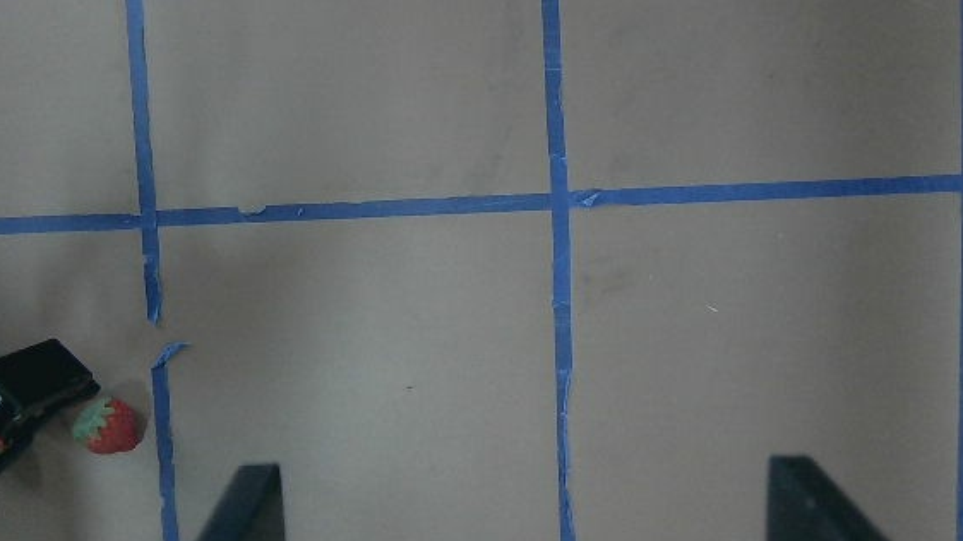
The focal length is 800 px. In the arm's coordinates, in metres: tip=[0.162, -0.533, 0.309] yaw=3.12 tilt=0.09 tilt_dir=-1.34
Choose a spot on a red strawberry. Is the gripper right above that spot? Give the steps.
Red strawberry: at (105, 425)
Going straight down, the gripper lands at: (499, 283)
Error right in the image ≈ -0.227 m
Error up in the image ≈ -0.075 m
Image right, in the arm's axes = (cos(yaw), sin(yaw)) = (cos(3.12), sin(3.12)) = (-1.000, 0.022)
Image up, in the arm's axes = (-sin(yaw), cos(yaw)) = (-0.022, -1.000)
Move = error right · image right + error up · image up = -0.227 · (-1.000, 0.022) + (-0.075) · (-0.022, -1.000) = (0.229, 0.070) m
Goal = tip + move = (0.162, -0.533) + (0.229, 0.070) = (0.391, -0.463) m
Distance to move = √(0.229² + 0.070²) = 0.239 m
Lined up (within 0.02 m)? 0.239 ≥ 0.02, so no
